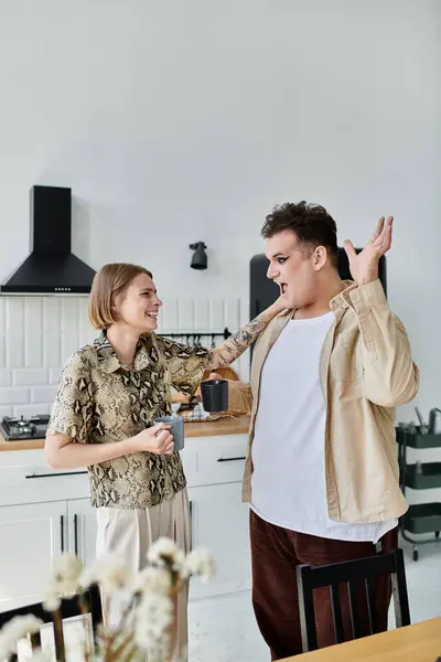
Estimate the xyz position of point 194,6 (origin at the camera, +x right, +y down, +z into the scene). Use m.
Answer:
(-0.16, -1.95, 3.87)

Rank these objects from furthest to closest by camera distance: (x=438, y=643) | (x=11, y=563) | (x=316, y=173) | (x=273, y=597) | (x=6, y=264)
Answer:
1. (x=316, y=173)
2. (x=6, y=264)
3. (x=11, y=563)
4. (x=273, y=597)
5. (x=438, y=643)

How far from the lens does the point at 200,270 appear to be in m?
3.93

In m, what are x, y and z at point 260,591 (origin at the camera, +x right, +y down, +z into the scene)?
(0.13, 0.83, 2.05)

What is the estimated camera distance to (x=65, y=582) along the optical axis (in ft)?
2.23

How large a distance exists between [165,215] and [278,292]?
2.69 feet

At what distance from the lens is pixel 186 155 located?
388 cm

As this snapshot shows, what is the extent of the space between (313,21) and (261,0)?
380 mm

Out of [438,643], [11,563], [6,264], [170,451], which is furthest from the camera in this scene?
[6,264]

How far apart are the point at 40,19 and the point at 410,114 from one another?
2.51 meters

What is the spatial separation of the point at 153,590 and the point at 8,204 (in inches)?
123

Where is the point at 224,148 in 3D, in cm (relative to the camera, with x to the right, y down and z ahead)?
(2, -113, 398)

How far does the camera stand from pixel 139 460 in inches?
72.1

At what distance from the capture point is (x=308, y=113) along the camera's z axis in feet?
13.8

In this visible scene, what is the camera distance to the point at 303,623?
1.44m

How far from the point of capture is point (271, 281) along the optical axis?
3727 millimetres

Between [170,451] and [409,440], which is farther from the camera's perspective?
[409,440]

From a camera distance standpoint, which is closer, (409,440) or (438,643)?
(438,643)

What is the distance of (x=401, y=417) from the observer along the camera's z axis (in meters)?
4.39

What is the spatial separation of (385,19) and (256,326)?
3221mm

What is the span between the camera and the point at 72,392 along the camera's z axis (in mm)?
1758

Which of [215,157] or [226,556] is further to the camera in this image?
[215,157]

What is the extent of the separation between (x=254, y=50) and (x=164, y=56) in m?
0.60
